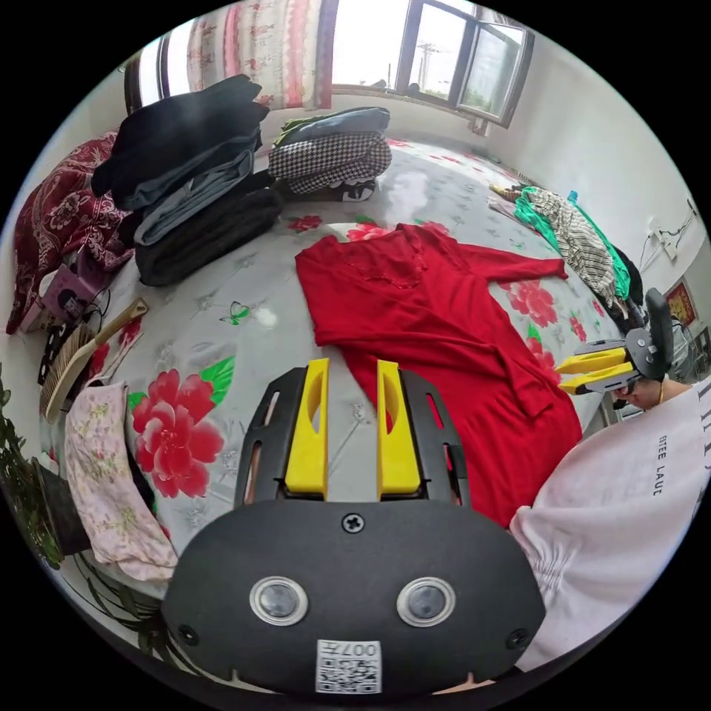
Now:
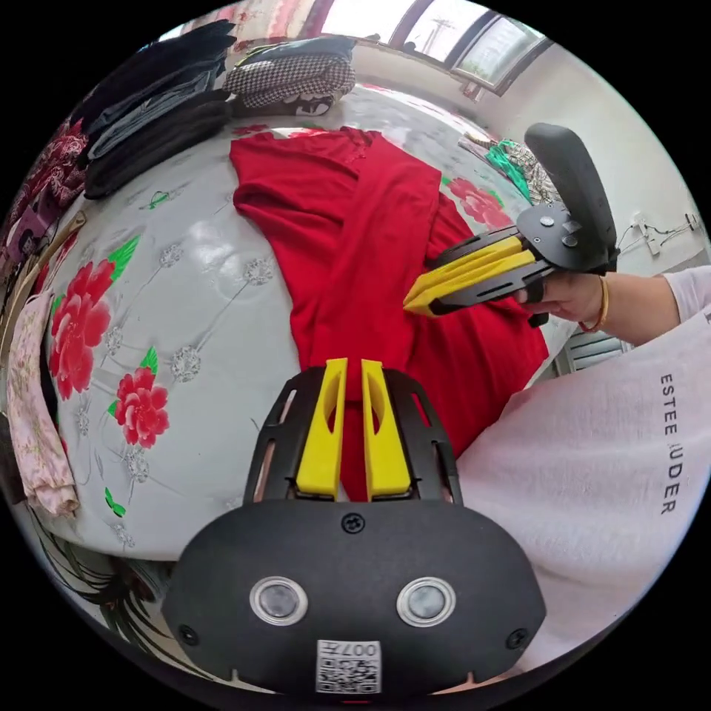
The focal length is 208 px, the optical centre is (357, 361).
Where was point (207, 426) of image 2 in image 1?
hidden
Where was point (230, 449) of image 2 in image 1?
hidden
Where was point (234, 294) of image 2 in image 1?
[349, 433]
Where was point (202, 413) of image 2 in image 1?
hidden
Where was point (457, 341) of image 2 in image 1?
[510, 447]
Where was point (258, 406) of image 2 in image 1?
hidden
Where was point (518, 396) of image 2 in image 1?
[554, 477]
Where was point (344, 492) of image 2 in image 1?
hidden
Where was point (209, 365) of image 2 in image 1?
[337, 490]
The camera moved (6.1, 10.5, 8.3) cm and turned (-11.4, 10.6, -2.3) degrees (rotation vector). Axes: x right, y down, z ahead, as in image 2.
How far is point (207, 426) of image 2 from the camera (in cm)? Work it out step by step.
In image 1: hidden, so can't triangulate
Depth by eye ≈ 14.8 cm
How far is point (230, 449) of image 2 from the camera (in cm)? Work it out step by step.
In image 1: hidden, so can't triangulate
Depth by eye ≈ 14.9 cm
